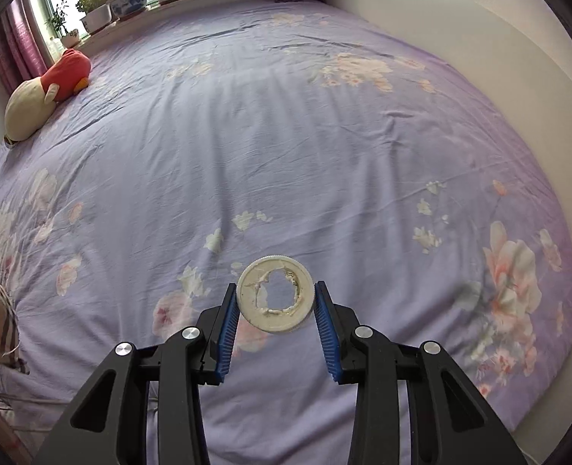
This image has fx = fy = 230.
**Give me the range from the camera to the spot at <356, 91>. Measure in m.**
Depth: 0.407 metres.

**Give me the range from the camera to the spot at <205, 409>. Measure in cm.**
18.8 centimetres from the camera.

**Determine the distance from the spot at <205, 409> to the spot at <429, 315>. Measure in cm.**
roughly 27.1 centimetres

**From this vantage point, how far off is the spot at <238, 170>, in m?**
0.318 metres or so.

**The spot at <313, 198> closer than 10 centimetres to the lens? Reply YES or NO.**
NO

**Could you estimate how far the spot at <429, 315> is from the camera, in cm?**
Somewhere near 22.2 centimetres.

